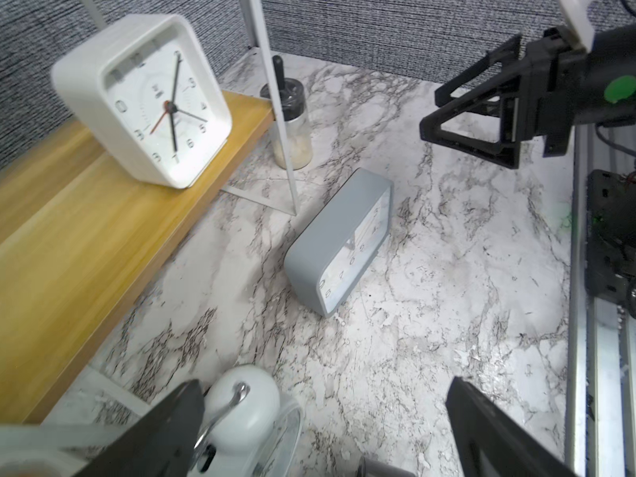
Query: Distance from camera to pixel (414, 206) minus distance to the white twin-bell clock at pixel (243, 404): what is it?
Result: 22.5 centimetres
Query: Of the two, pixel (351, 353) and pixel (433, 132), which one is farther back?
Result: Pixel (351, 353)
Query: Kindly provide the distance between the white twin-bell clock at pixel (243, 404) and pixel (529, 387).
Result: 28.3 centimetres
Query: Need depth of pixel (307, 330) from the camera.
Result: 30.6 centimetres
